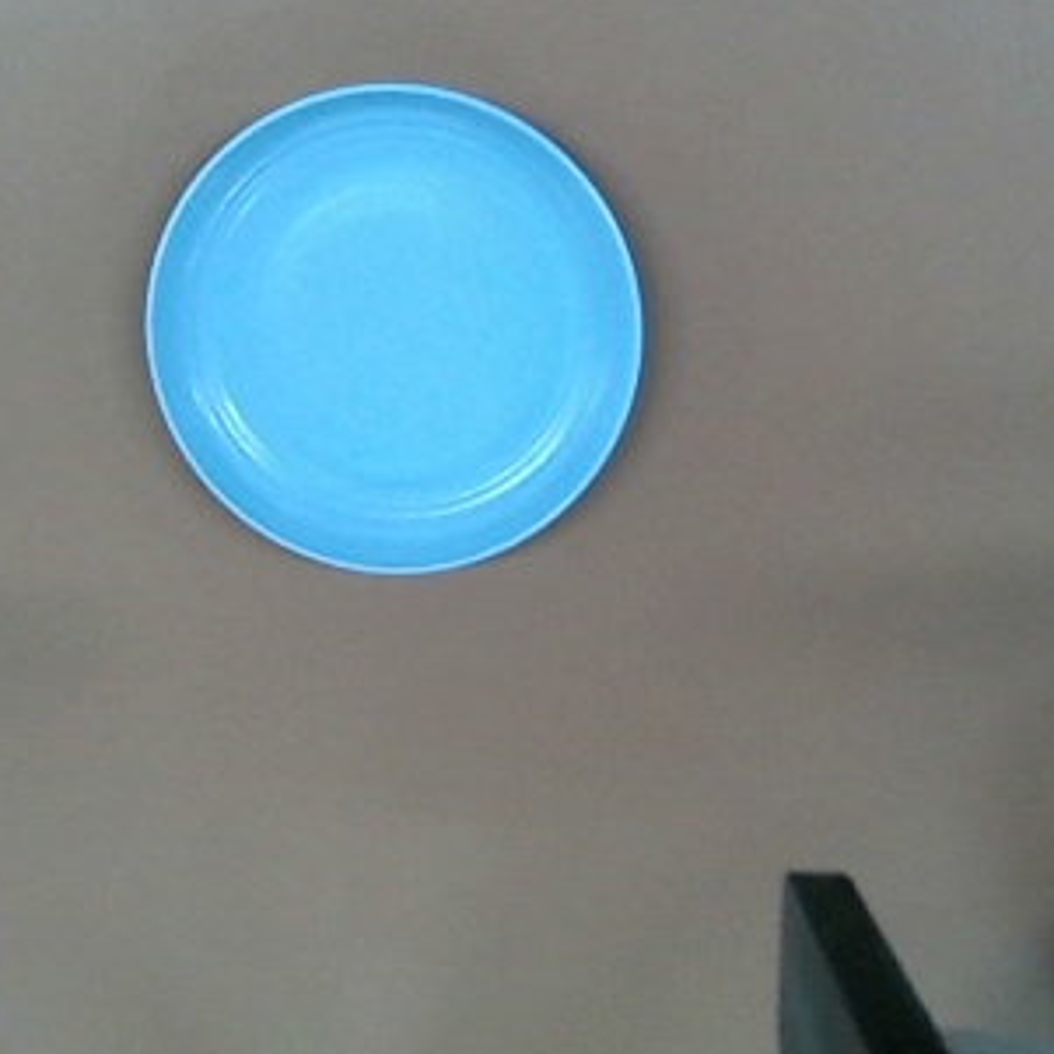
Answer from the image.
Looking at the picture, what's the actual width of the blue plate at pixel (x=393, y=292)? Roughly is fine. 20 cm.
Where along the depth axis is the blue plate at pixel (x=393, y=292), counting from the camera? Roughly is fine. 56 cm.
